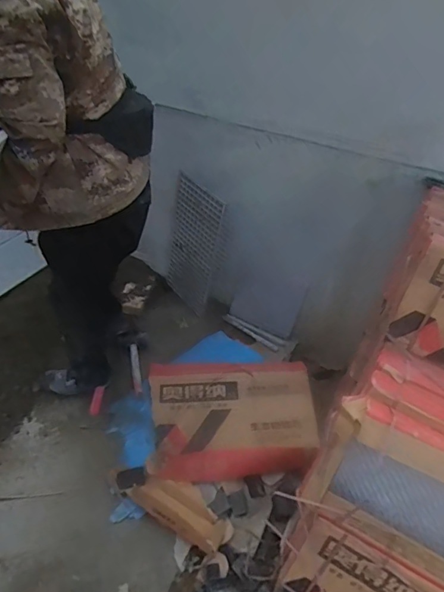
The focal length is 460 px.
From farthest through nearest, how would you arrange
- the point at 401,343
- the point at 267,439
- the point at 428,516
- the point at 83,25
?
the point at 267,439 → the point at 401,343 → the point at 428,516 → the point at 83,25

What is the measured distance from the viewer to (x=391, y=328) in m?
1.258

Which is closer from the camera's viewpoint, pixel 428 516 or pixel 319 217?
pixel 428 516

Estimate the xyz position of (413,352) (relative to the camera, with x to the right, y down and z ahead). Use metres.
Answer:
(0.521, 0.155, 1.249)

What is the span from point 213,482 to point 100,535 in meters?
0.381

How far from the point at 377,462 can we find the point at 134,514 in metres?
0.741

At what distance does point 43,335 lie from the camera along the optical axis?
67.72 inches

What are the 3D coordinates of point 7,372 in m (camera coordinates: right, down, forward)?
(-0.756, 0.269, 1.616)

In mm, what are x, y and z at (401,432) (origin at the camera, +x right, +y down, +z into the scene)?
(415, 315, 1061)

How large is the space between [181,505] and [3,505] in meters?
0.528

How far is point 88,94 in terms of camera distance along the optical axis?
92.7 cm

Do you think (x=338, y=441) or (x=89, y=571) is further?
(x=89, y=571)

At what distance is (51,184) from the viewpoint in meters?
1.041

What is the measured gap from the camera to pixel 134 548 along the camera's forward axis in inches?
51.51

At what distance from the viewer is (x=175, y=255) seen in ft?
6.516

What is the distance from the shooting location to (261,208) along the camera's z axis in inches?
68.54

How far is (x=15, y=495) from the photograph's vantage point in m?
1.391

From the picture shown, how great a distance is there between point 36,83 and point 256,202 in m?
1.018

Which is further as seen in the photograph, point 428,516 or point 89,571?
point 89,571

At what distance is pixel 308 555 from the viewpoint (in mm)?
1188

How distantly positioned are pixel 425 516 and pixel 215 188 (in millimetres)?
1215

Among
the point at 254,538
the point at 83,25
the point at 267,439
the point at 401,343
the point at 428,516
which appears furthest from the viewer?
the point at 267,439

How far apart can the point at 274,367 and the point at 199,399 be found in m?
0.312
